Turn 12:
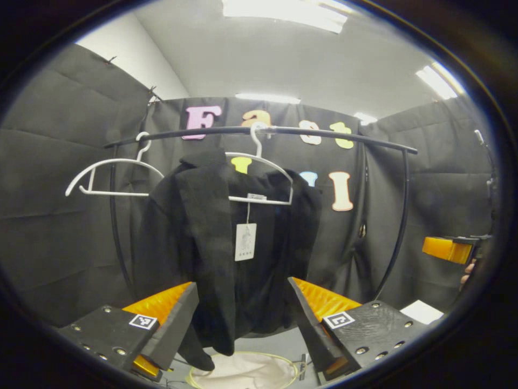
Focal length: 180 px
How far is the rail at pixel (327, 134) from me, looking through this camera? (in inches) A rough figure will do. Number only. 14
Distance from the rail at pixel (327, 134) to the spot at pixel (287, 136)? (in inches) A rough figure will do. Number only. 34
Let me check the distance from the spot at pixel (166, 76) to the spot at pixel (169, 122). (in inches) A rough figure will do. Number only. 58
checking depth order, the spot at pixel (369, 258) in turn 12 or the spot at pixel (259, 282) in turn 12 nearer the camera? spot at pixel (259, 282) in turn 12
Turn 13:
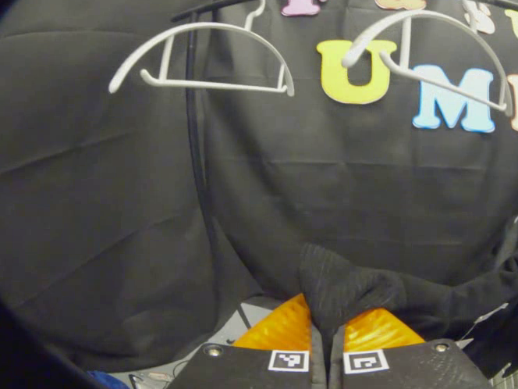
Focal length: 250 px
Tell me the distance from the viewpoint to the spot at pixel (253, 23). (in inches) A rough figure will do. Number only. 35
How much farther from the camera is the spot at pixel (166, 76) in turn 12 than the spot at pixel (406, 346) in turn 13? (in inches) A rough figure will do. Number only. 60
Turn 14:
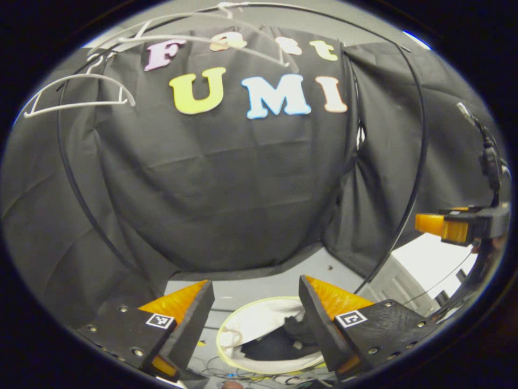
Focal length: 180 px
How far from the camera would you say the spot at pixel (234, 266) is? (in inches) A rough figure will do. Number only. 47
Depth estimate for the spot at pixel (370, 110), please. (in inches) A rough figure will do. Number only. 33
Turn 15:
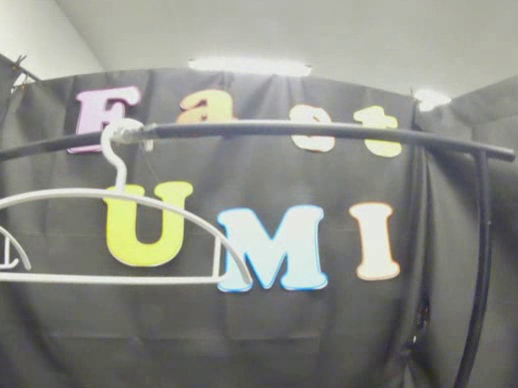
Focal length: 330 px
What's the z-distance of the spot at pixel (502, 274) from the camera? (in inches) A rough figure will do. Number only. 30
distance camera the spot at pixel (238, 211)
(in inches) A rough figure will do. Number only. 41
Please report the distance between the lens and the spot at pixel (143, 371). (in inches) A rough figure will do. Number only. 33
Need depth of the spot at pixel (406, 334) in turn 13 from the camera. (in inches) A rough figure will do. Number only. 3
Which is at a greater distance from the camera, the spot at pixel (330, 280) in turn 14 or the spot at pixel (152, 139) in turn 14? spot at pixel (330, 280) in turn 14
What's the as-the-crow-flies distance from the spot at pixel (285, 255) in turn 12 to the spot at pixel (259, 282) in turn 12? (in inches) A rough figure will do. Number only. 5
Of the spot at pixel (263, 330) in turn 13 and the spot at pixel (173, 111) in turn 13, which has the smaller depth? spot at pixel (263, 330) in turn 13
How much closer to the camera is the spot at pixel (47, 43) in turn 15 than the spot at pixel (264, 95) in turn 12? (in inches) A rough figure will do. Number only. 37
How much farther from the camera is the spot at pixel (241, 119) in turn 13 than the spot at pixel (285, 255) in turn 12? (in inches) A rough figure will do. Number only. 23
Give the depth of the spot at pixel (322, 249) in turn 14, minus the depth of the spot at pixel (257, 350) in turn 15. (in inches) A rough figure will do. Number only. 17
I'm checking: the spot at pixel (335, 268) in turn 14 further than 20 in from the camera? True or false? True.
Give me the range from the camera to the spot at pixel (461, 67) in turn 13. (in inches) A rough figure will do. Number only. 24
